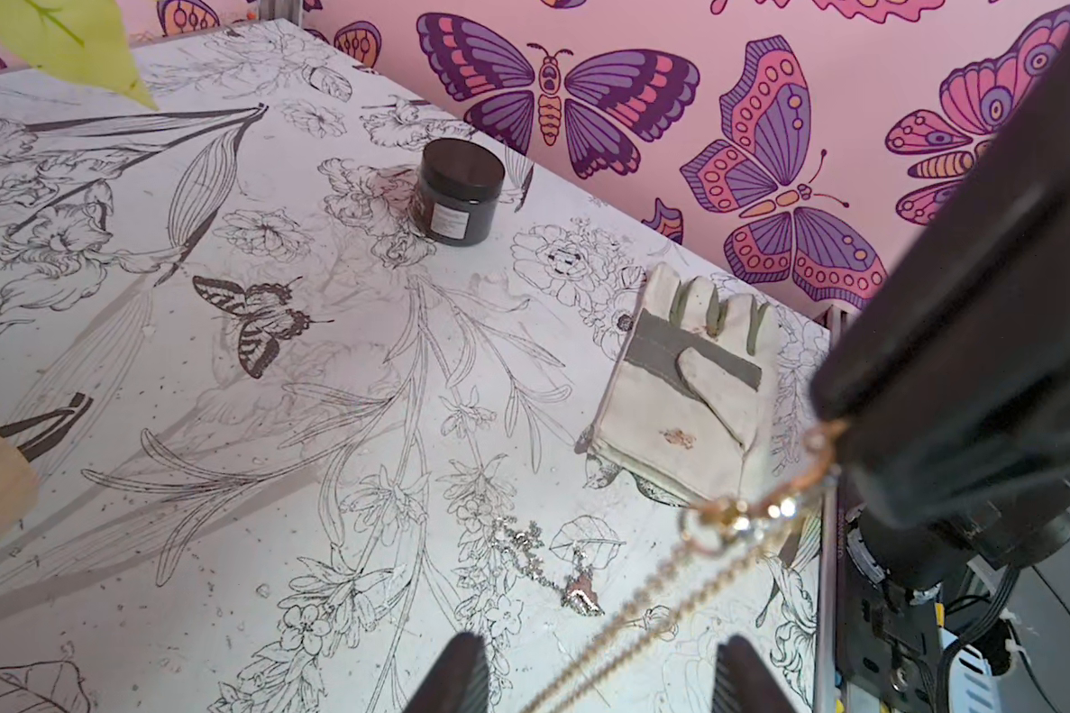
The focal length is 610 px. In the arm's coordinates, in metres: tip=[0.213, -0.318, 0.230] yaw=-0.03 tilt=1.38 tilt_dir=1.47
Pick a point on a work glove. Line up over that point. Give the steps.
Work glove: at (695, 376)
Going straight down, the gripper lands: below the picture
Offset right in the picture ≈ 0.153 m
Offset up in the picture ≈ 0.329 m
Picture right, in the arm's axes = (cos(yaw), sin(yaw)) = (cos(-0.03), sin(-0.03)) = (1.000, -0.030)
Picture up, in the arm's axes = (-sin(yaw), cos(yaw)) = (0.030, 1.000)
Move = offset right · picture right + offset up · picture up = 0.153 · (1.000, -0.030) + 0.329 · (0.030, 1.000) = (0.163, 0.324) m
New position = tip + move = (0.213, -0.318) + (0.163, 0.324) = (0.376, 0.006) m
Length of the move = √(0.163² + 0.324²) = 0.363 m
Already lined up (within 0.02 m)? 0.363 ≥ 0.02, so no
